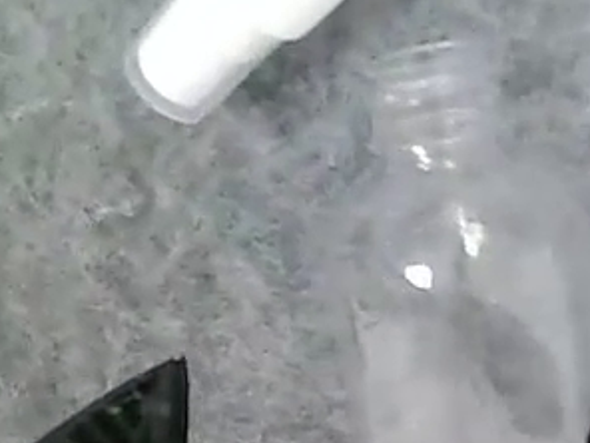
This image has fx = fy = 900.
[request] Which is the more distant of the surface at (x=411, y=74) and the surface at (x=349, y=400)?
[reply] Farther: the surface at (x=349, y=400)
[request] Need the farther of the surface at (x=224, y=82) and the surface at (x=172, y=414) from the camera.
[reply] The surface at (x=224, y=82) is the farther one.
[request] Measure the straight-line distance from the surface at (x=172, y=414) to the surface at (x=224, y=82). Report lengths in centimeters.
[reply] I'd say 5.7 cm.
